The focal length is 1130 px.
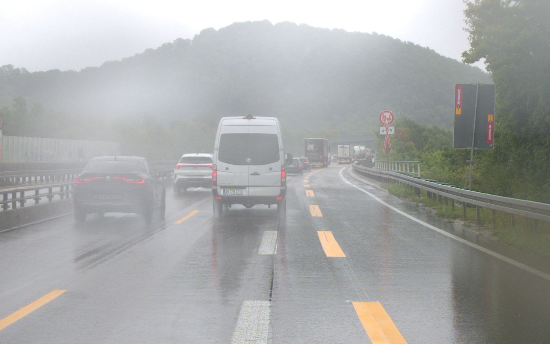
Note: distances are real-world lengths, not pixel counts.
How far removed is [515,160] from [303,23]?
15.4 metres

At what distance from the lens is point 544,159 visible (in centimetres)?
3591

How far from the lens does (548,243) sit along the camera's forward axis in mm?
19191

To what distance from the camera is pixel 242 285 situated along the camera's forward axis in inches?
1132

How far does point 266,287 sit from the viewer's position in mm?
28759

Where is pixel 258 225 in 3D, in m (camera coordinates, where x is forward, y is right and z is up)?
(28.92, -0.44, -1.37)

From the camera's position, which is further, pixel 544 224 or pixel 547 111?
pixel 547 111

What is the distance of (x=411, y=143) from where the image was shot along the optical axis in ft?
176

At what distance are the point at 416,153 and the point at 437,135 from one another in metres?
1.33

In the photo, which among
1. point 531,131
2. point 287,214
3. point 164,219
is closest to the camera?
point 164,219

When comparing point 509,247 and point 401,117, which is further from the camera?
point 401,117

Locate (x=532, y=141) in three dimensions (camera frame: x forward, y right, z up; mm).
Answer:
(40145, 9188, 1070)

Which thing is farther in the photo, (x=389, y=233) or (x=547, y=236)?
(x=389, y=233)

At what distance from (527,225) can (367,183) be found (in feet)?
104

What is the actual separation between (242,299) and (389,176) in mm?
26116

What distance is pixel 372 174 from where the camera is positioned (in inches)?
2130

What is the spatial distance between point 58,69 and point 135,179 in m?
29.0

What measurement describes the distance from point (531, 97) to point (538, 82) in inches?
85.3

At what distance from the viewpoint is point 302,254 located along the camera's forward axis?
1127 inches

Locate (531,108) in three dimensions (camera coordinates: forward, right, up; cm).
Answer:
(3952, 902, 221)

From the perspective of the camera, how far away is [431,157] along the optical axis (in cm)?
5379

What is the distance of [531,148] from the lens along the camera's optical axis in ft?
128

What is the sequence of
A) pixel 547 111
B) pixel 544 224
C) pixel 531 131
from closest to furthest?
1. pixel 544 224
2. pixel 547 111
3. pixel 531 131
